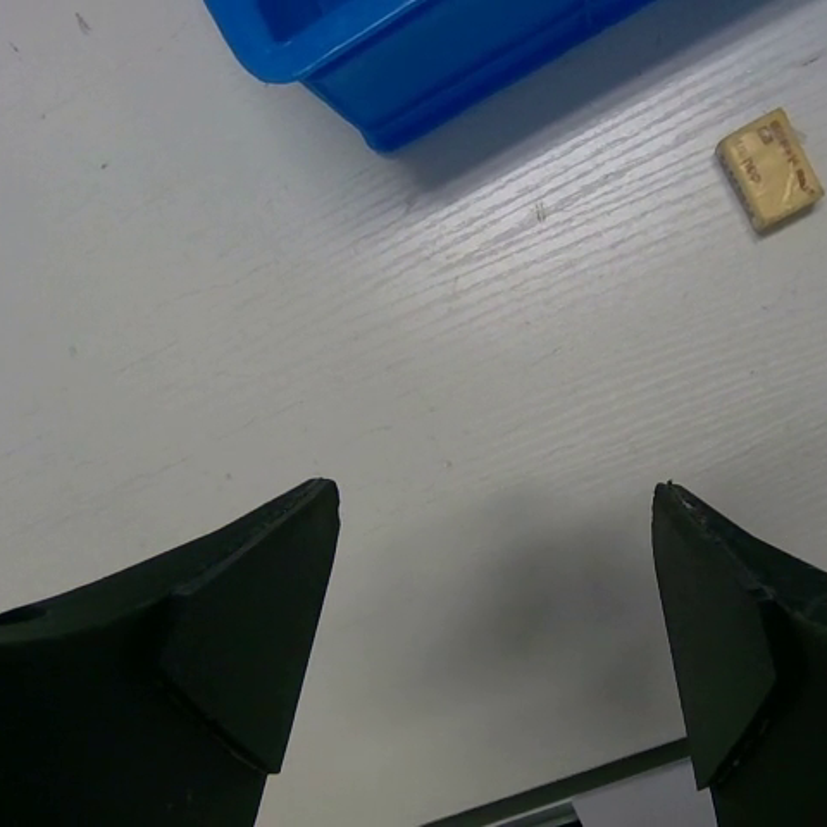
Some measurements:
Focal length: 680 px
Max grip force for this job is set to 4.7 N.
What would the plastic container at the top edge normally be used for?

Holding or sorting small items

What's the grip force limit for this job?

The grip force limit is 4.7 N.

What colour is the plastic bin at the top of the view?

Blue

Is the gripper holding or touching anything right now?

No, the jaws are open with nothing between them.

